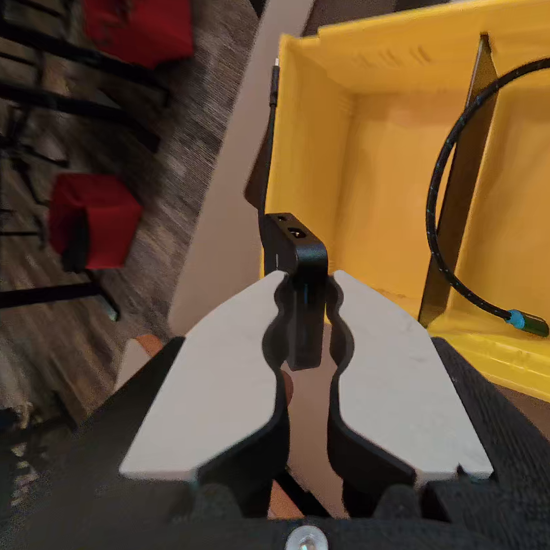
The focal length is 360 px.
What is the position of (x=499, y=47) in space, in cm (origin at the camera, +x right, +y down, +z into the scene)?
(14.4, -14.3, 22.8)

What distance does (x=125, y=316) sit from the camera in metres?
2.197

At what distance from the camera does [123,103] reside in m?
1.913

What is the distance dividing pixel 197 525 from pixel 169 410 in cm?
2.7

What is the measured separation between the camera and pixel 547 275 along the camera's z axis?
267 mm

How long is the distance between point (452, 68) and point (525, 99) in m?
0.063

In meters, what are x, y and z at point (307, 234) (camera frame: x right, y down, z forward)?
(0.014, -0.015, 0.142)

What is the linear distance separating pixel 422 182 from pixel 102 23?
1499mm

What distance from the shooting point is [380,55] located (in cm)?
27.4

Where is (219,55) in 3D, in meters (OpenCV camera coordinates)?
(-0.194, -0.820, 1.467)

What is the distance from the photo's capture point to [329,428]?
7.2 cm

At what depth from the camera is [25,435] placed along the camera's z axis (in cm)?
281.6

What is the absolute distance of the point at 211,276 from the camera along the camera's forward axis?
537 mm

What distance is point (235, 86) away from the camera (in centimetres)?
142.7

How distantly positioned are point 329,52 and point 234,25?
1336 mm

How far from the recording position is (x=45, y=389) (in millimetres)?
3249
